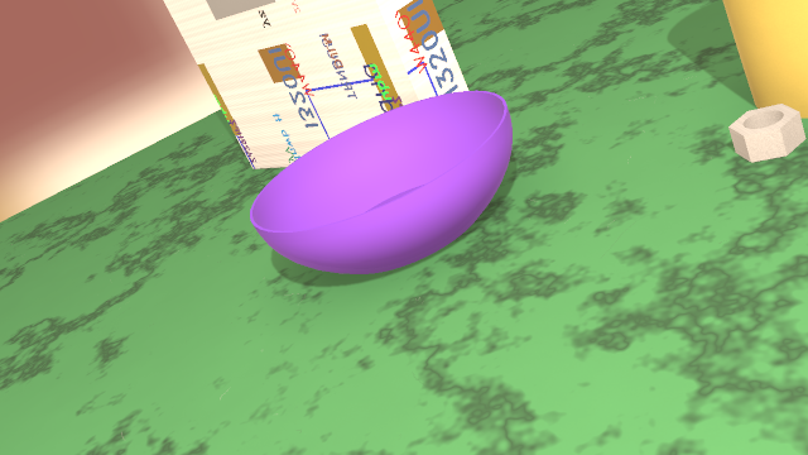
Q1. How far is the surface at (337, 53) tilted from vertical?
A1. 0°.

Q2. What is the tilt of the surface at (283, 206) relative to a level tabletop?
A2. 70°.

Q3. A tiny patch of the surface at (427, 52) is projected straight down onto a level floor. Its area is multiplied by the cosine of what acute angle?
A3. 90°.

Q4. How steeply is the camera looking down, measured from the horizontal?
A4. 22°.

